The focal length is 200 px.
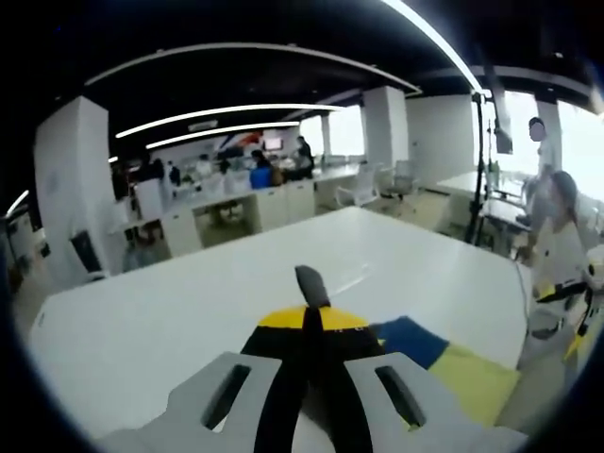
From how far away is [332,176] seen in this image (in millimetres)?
2902

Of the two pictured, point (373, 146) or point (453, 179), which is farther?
point (373, 146)

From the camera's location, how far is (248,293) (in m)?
0.590

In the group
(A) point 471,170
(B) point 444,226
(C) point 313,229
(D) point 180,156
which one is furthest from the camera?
(D) point 180,156

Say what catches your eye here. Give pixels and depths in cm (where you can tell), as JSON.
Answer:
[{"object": "long ceiling light strips", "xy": [235, 109], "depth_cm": 428.8}, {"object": "windows", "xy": [580, 142]}]

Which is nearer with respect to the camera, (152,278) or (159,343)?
(159,343)

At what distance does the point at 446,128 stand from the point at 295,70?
3633 millimetres

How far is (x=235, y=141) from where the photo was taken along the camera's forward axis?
6286 millimetres

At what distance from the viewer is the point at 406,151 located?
4145 mm

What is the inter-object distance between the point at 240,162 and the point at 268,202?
3.788 metres

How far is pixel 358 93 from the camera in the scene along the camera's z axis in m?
4.660

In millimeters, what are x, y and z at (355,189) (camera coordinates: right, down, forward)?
(546, -381, 2362)

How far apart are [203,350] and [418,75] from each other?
5029 millimetres

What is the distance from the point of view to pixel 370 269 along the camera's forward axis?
661 millimetres

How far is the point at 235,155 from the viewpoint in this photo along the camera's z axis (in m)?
5.778

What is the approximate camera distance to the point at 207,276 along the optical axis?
0.692 metres

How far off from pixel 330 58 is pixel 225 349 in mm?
3453

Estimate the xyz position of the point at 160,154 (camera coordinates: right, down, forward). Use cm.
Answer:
(-529.2, -235.4, 536.2)
